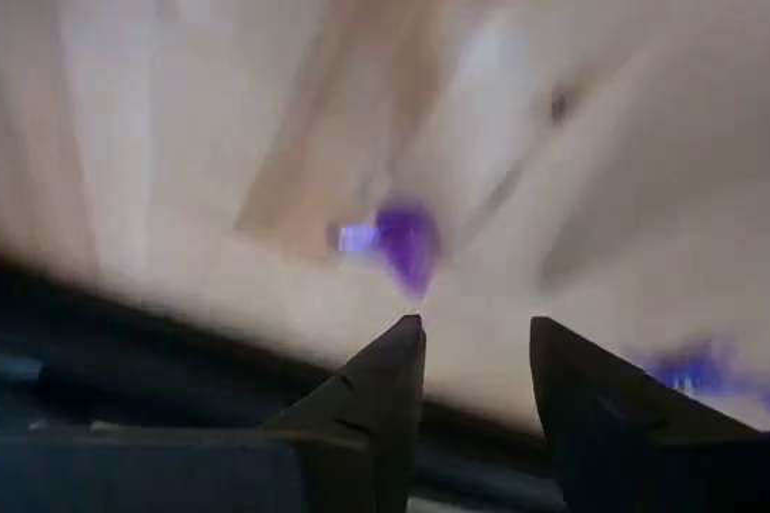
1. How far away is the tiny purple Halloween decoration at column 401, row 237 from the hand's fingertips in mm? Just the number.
33
